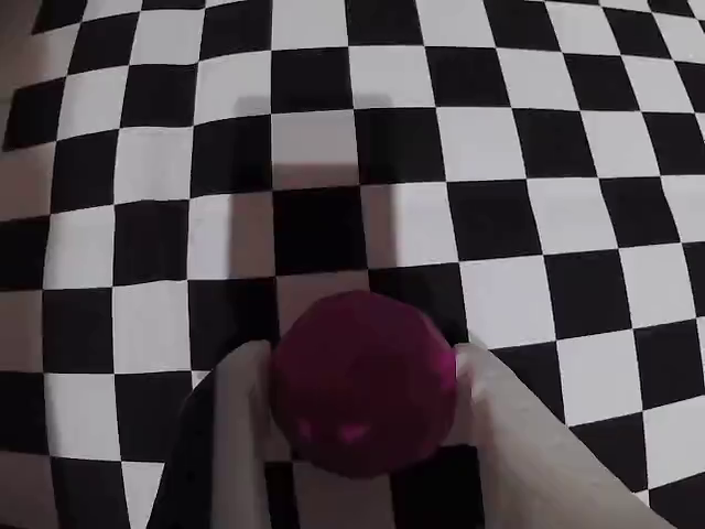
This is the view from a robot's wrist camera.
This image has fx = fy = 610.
<question>Is the surface at (x=615, y=269) less than 9 cm out from the lens?</question>
<answer>no</answer>
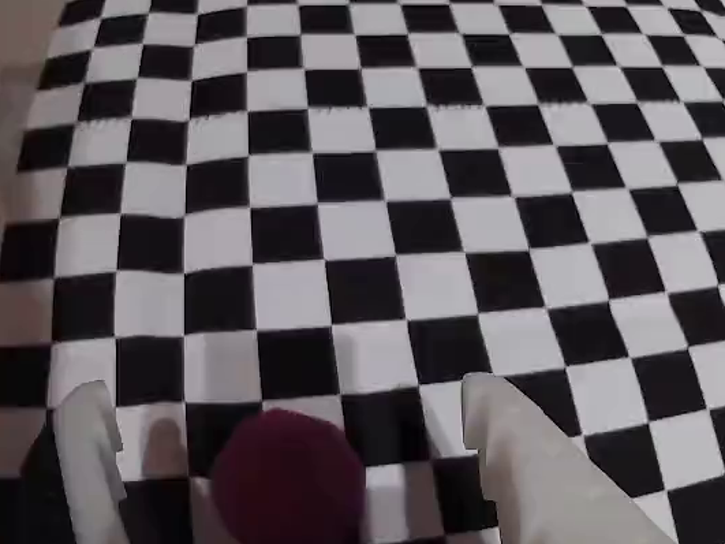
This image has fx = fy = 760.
<question>Is the surface at (x=213, y=38) less than 20 cm out from the lens?</question>
<answer>no</answer>
